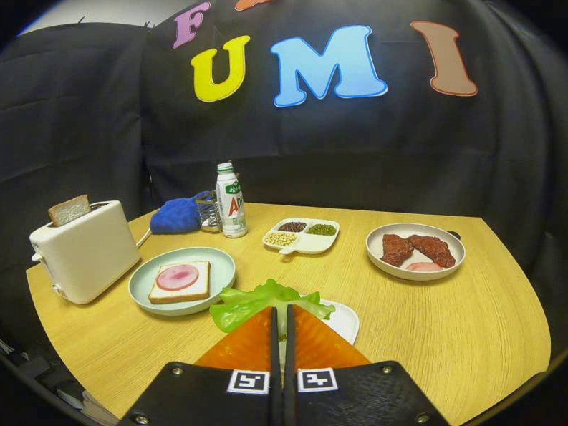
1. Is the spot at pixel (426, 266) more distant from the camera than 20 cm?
Yes
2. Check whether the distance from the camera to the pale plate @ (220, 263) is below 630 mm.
Yes
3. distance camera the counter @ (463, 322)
21.1 cm
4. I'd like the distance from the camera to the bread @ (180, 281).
34.1 cm
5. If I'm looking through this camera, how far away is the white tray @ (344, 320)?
26.7 cm
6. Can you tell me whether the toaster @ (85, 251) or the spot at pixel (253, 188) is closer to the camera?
The toaster @ (85, 251)
